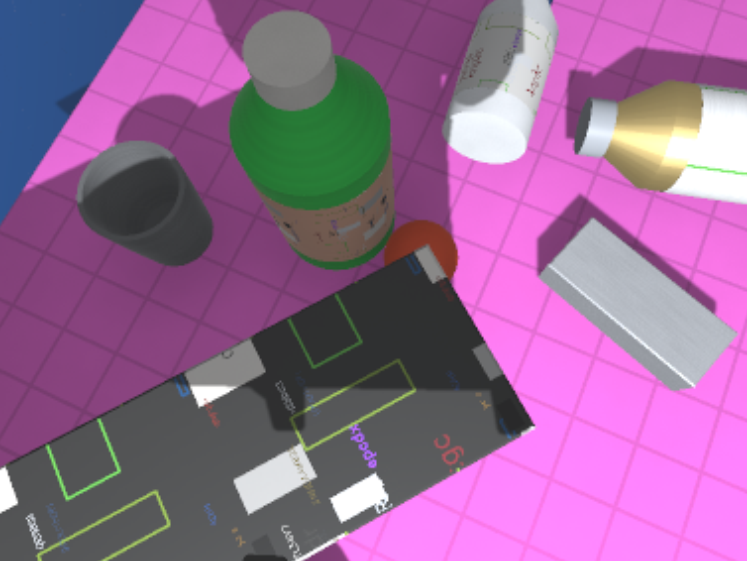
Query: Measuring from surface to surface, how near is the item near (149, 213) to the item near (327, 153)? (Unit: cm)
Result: 3.5
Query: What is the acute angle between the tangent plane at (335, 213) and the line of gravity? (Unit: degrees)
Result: 0
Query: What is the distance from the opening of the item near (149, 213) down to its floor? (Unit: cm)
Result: 5.2
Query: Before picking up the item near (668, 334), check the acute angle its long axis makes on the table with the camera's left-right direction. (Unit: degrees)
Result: 44
